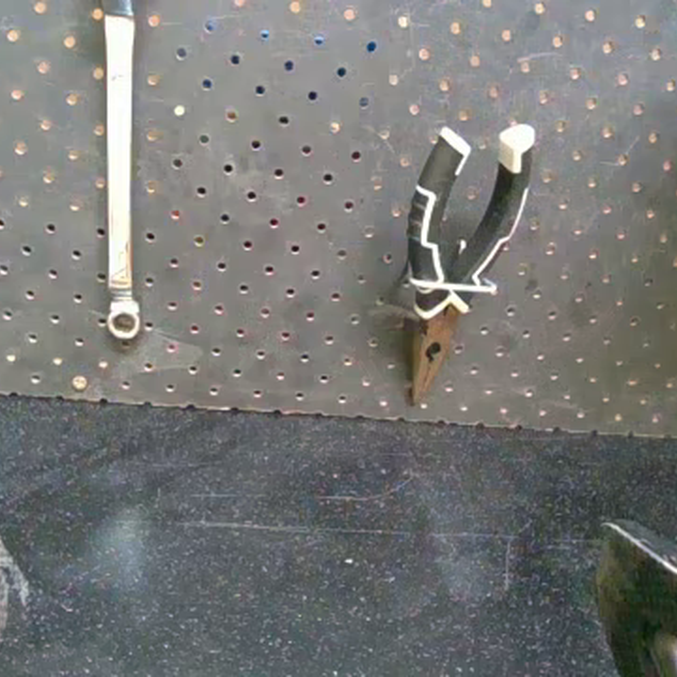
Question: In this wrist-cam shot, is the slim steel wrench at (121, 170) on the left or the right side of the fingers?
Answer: Pretty sure it's left.

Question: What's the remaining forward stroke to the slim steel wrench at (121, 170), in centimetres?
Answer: 23 cm from the fingertips.

